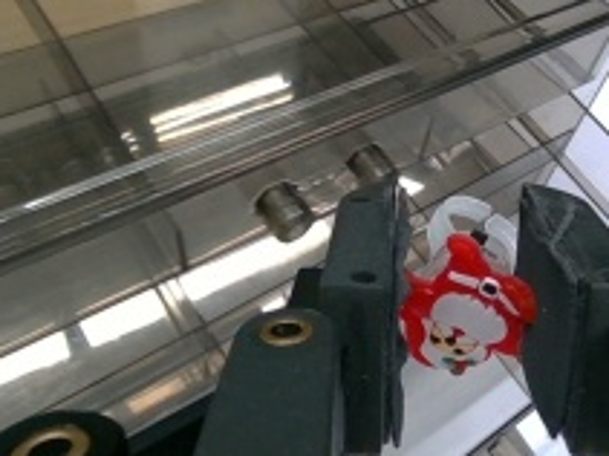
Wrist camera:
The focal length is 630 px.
Operator: In this picture, how far from the camera is the spot at [463, 431]? Report lengths in inches. No need to be exact. Say it as you would aloud.
Robot: Eight inches.
Operator: Given the spot at [148, 203] and the spot at [64, 448], return the one closer to the camera.
Robot: The spot at [64, 448].
Operator: Let me check the distance from the spot at [489, 33] to the spot at [64, 448]. Report lengths in inches. No need to be exact. Say it as you would aloud.
Robot: Six inches.
Operator: Has the spot at [489, 33] got more than 5 inches of space between it and the camera? (Y/N)
Robot: Y.
Operator: Where along the depth axis is the spot at [483, 370], counting from the camera? Report lengths in inches. No need to be exact. Say it as you would aloud.
Robot: Eight inches.
Operator: distance from camera to the spot at [186, 382]? Report lengths in inches. No need to be exact. Say it as you would aloud.
Robot: Eight inches.
Operator: The spot at [440, 88] closer than 3 inches to the lens? (Y/N)
Robot: N.
